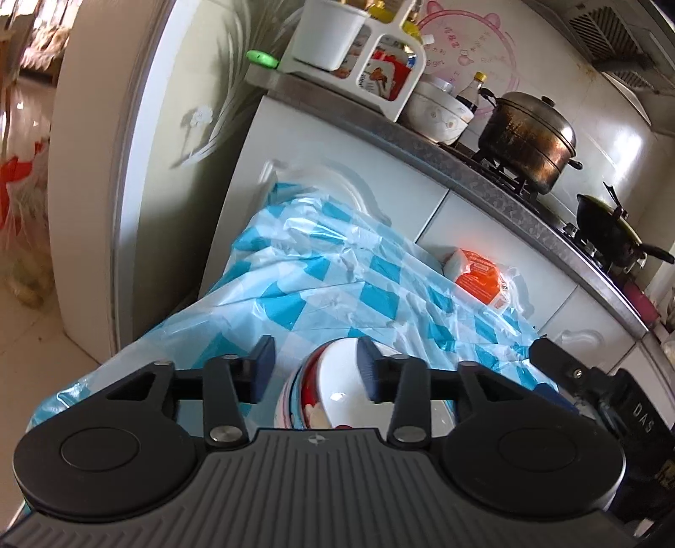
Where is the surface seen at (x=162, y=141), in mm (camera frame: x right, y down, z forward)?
(-247, -192, 387)

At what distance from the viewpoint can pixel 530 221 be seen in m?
0.481

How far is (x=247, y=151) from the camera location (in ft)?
1.676

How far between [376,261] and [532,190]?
1.666 feet

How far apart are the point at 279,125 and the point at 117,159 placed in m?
0.267

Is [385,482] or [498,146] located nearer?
[385,482]

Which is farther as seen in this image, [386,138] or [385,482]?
[386,138]

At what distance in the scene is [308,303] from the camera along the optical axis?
28.8 cm

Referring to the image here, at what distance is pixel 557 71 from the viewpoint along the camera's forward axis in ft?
2.231

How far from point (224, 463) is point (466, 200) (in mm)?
578

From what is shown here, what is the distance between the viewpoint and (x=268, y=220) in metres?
0.358

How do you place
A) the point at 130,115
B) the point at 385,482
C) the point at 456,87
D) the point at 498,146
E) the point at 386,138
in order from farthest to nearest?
the point at 456,87 > the point at 498,146 > the point at 386,138 > the point at 130,115 > the point at 385,482

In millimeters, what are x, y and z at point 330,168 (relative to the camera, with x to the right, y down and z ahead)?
(4, -170, 507)

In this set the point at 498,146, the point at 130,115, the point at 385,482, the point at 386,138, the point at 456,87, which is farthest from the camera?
the point at 456,87

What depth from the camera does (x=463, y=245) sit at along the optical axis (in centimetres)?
56.7

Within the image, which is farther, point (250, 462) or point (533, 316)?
point (533, 316)

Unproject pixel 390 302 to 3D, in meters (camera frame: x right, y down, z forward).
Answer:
(0.076, 0.040, 0.368)

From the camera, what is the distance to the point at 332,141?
1.586ft

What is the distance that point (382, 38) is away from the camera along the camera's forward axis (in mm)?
404

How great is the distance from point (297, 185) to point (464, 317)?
343mm

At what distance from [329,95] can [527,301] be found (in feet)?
1.869

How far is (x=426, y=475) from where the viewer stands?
0.046 m

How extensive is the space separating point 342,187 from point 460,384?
1.549 feet
